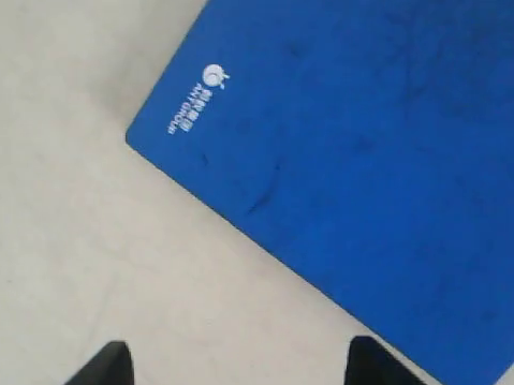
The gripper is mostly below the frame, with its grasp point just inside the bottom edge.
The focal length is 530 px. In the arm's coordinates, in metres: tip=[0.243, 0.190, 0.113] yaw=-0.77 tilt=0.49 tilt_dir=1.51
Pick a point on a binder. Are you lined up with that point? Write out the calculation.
Binder: at (391, 162)
Where the gripper would land: (319, 313)
Gap right in the image ≈ 0.029 m
Gap up in the image ≈ 0.065 m
Image right, in the arm's axes = (cos(yaw), sin(yaw)) = (cos(-0.77), sin(-0.77)) = (0.718, -0.696)
Image up, in the arm's axes = (-sin(yaw), cos(yaw)) = (0.696, 0.718)
Move = gap right × image right + gap up × image up = 0.029 × (0.718, -0.696) + 0.065 × (0.696, 0.718) = (0.066, 0.026) m
Goal = tip + move = (0.243, 0.190) + (0.066, 0.026) = (0.309, 0.216) m
Length of the move = √(0.066² + 0.026²) = 0.071 m
Lined up (within 0.02 m)? 0.071 ≥ 0.02, so no
